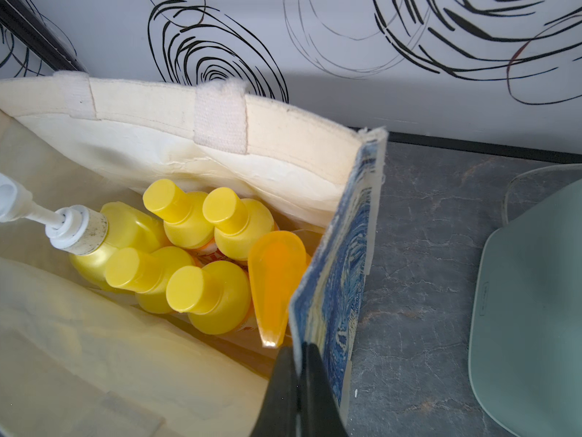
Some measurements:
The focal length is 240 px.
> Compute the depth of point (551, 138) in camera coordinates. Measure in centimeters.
approximately 37.9 cm
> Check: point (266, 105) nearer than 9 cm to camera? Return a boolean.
false
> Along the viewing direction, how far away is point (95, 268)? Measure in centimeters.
approximately 21.0 cm
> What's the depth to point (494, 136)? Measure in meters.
approximately 0.409 m
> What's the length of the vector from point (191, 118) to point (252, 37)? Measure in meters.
approximately 0.344 m
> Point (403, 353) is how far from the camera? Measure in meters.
approximately 0.324 m
